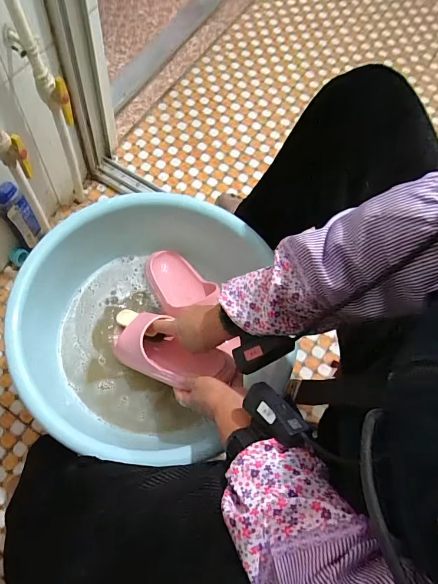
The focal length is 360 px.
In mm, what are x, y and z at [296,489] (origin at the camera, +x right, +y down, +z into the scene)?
(60, 171, 306)

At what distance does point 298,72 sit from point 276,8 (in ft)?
0.81

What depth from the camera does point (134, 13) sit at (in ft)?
3.98

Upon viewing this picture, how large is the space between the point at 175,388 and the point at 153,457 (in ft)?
0.37

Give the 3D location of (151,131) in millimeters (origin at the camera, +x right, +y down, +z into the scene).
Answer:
(-214, -445, 1062)

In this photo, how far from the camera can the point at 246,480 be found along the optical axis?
12.99 inches

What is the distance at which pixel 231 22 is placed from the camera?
3.980 feet

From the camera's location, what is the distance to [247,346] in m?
0.44

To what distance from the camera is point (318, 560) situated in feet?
0.82

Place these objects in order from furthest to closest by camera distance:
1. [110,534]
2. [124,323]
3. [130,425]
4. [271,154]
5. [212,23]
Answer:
[212,23], [271,154], [124,323], [130,425], [110,534]

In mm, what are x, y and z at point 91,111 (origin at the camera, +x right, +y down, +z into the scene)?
(-320, -422, 872)

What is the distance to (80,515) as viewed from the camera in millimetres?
290

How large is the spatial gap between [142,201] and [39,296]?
0.26 metres

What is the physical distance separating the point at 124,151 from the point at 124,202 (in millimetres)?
492

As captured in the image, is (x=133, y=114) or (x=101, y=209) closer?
(x=101, y=209)

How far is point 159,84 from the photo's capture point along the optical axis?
3.670 ft

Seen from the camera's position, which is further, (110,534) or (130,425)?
(130,425)

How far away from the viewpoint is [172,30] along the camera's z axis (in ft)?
3.85

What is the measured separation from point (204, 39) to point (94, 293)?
0.94 metres

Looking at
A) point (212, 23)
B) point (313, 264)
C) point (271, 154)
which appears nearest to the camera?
point (313, 264)

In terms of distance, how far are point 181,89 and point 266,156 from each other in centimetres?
33.6

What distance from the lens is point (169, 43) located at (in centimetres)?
117.1

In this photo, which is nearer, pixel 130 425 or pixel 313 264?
pixel 313 264
